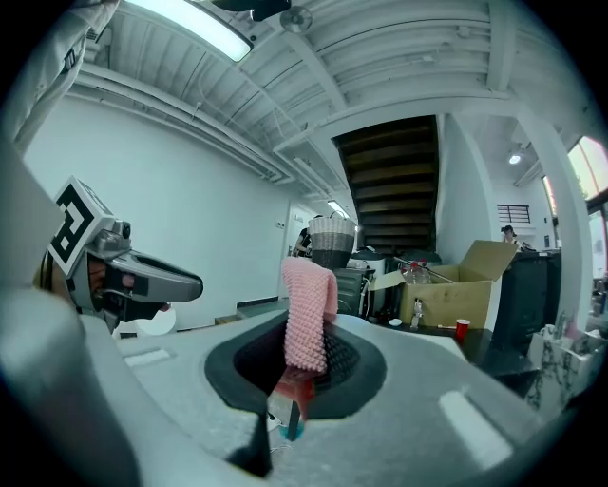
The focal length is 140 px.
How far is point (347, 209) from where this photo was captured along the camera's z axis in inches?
148.34

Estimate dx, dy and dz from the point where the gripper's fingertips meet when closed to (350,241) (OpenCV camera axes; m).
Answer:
(0.413, -0.056, 1.061)

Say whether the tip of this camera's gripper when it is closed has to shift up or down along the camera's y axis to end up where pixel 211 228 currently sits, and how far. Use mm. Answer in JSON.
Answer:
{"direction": "up", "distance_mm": 226}

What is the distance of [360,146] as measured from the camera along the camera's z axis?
1.606 metres

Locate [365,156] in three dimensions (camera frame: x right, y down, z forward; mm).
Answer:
(861, -1147, 1690)

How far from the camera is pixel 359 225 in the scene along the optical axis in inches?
102.60

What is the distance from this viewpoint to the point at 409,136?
124.9 centimetres

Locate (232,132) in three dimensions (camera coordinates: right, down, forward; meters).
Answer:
(-0.878, -1.383, 1.476)

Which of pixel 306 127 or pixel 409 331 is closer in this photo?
pixel 409 331

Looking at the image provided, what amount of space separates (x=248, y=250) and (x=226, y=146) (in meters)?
1.608

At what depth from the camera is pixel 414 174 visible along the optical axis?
5.009ft

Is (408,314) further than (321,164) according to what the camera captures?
No

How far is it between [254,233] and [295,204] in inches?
48.67

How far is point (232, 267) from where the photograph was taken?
2.019 m

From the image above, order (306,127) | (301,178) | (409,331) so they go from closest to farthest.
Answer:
(409,331) < (306,127) < (301,178)

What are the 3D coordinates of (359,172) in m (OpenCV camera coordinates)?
(0.868, -1.029, 1.952)

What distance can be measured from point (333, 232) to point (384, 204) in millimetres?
1539

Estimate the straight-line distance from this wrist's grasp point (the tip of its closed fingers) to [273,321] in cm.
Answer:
2.3

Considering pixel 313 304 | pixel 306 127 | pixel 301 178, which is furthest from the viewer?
pixel 301 178

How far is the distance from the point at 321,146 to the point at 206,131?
1485mm

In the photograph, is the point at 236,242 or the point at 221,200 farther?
the point at 236,242

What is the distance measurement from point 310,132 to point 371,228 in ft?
6.564

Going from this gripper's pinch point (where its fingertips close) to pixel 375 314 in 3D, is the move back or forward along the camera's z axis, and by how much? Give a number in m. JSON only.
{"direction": "forward", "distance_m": 1.176}

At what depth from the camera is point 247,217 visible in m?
2.213

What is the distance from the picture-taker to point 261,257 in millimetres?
2453

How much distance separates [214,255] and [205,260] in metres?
0.134

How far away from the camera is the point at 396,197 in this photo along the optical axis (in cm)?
194.1
